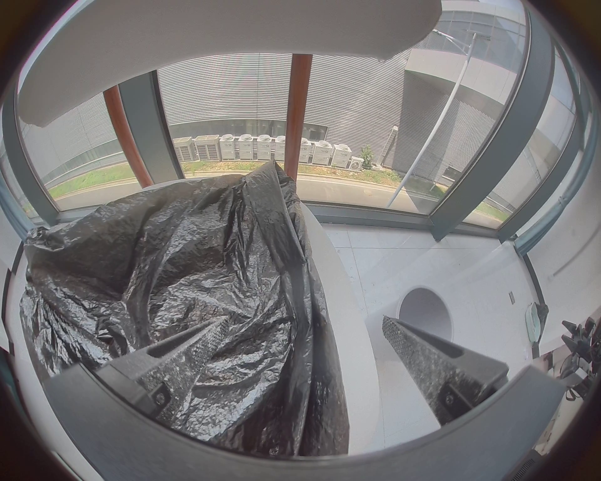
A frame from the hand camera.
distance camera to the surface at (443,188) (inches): 26
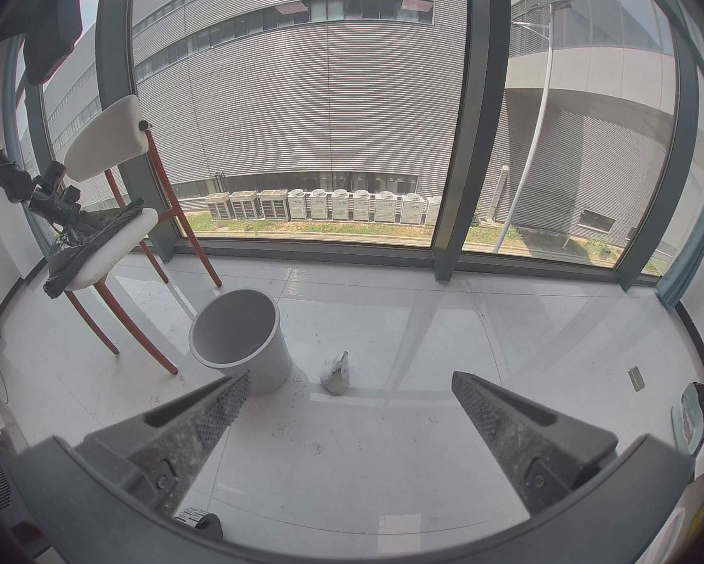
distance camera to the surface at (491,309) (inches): 30
